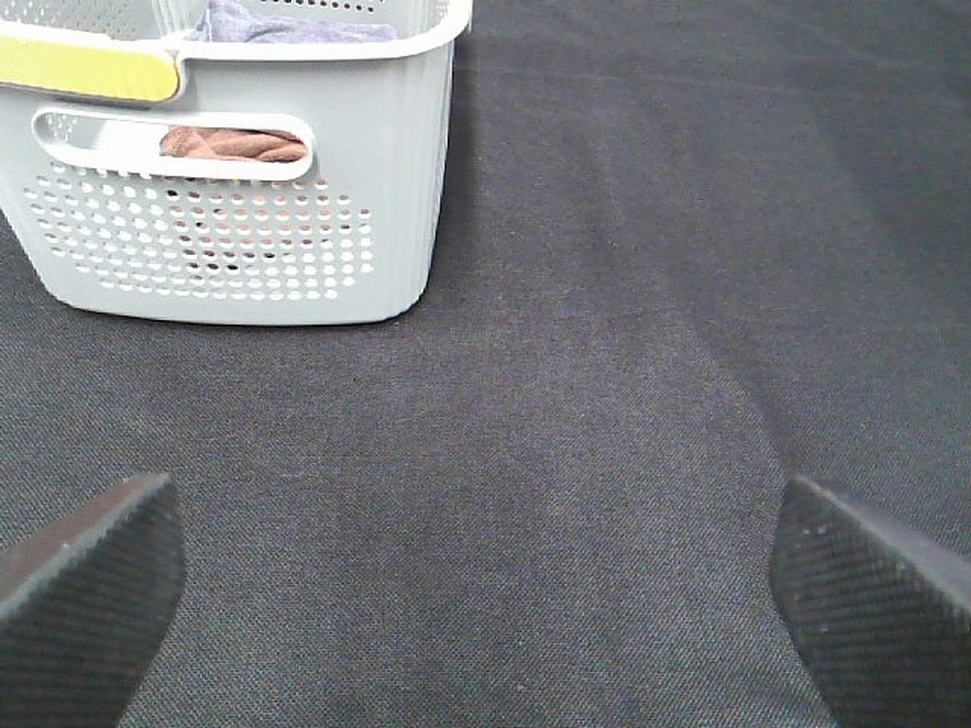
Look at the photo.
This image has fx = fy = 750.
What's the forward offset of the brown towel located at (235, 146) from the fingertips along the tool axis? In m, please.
Looks like 0.308 metres.
